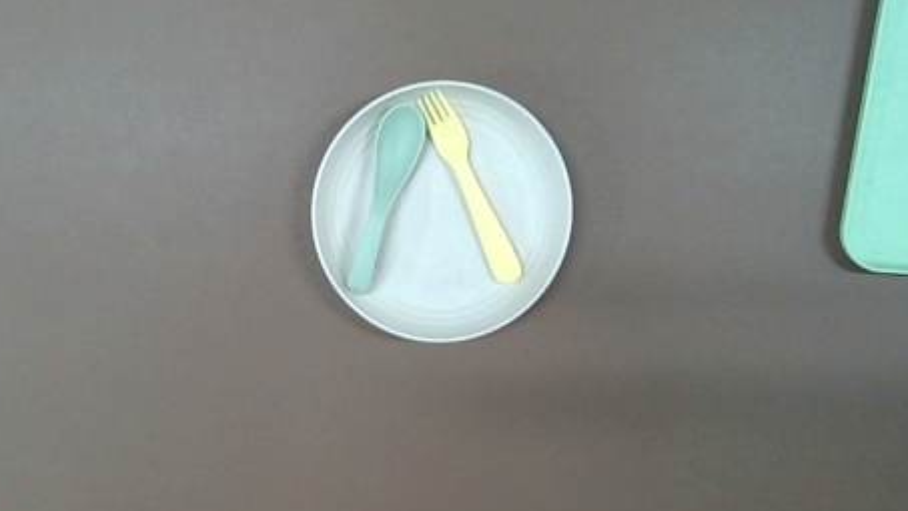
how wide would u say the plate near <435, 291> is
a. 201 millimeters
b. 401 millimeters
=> a. 201 millimeters
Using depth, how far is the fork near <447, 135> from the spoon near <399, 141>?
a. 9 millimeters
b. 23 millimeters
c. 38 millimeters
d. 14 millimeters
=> c. 38 millimeters
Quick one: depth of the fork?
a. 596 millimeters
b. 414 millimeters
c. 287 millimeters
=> a. 596 millimeters
